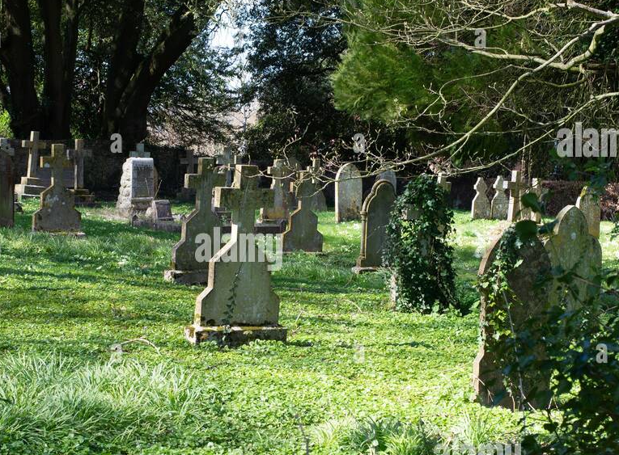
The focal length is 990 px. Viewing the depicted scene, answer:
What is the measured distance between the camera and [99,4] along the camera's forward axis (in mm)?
33088

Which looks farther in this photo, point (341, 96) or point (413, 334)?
point (341, 96)

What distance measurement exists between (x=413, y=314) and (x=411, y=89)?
488 inches

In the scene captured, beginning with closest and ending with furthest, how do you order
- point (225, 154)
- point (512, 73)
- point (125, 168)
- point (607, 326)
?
point (607, 326)
point (512, 73)
point (125, 168)
point (225, 154)

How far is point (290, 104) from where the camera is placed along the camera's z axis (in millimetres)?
35429

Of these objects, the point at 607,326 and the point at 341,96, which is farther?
the point at 341,96

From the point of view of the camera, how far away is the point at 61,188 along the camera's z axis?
61.3 ft

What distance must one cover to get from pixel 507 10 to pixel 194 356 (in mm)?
7355

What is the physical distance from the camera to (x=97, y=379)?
25.8 ft

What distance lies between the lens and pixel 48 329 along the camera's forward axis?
34.2ft

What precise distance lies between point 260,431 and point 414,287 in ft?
18.9

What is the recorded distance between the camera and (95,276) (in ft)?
46.8

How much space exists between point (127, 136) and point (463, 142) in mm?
21899

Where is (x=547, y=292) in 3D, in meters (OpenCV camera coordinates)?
(1.98, 0.55, 8.37)

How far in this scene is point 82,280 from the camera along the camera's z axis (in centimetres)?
1395

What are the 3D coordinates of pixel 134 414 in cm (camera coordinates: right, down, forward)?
(-131, 140, 725)

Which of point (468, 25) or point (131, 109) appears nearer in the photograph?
point (468, 25)

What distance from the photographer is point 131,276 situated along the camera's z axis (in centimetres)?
1450

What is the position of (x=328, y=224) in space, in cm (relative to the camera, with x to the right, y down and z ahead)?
(46, -8, 2472)

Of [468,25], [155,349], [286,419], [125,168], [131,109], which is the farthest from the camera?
[131,109]

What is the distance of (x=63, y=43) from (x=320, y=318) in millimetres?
24863

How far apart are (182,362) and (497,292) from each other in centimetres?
312

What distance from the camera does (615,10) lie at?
12908mm
